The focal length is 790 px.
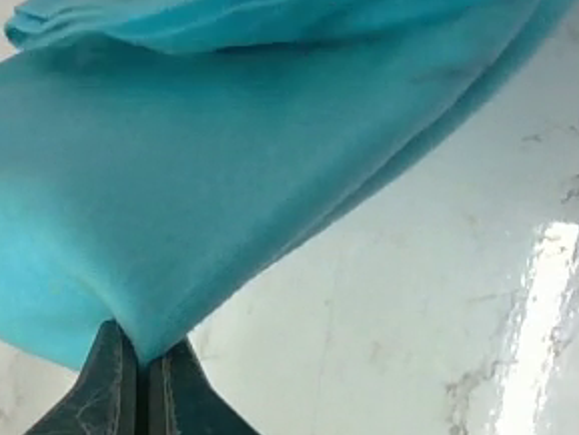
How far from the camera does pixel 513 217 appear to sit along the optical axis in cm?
27.6

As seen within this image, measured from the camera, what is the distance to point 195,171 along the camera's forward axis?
158mm

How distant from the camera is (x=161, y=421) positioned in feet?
0.309

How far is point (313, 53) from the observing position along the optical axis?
0.203m

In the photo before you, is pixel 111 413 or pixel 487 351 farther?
pixel 487 351

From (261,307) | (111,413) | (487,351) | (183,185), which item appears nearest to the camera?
(111,413)

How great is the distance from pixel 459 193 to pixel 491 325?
47 millimetres

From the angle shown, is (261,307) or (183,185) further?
(261,307)

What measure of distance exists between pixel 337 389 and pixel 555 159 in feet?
0.414

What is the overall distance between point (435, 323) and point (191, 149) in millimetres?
160

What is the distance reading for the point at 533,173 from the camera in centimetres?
27.2

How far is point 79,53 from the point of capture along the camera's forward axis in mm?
216

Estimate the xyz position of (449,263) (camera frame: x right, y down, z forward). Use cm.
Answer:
(5.6, 1.7, 29.2)

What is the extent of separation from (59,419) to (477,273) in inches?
8.46

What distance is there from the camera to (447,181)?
11.43 inches

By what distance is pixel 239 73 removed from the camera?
19.6cm

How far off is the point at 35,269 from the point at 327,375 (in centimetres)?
19.8

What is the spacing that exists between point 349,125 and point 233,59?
47mm

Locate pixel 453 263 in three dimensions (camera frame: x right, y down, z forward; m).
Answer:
(0.057, 0.017, 0.292)

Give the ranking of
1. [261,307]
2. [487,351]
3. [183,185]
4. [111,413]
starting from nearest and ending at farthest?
1. [111,413]
2. [183,185]
3. [487,351]
4. [261,307]

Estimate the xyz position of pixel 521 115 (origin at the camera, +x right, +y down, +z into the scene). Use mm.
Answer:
(75, -33, 272)

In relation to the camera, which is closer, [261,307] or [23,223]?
[23,223]

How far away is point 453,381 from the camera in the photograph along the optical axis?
0.295m
